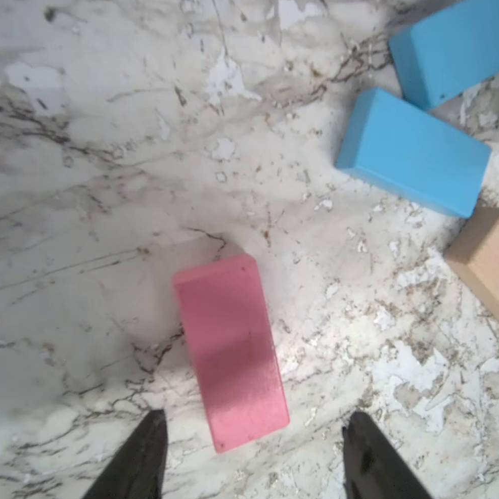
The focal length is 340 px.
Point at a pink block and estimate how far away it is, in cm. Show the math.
Pixel: (261, 399)
Opposite edges: (193, 362), (273, 344)
Span in the image = √((273 − 193)² + (362 − 344)²) = 82 px
Physical span ≈ 2.7 cm
Depth = focal length × physical span ÷ span in the image = 340 × 2.7 ÷ 82 = 11.2 cm
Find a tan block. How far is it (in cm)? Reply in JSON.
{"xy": [497, 258], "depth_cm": 14.6}
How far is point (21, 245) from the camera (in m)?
0.110
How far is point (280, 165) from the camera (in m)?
0.129
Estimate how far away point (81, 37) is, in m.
0.108
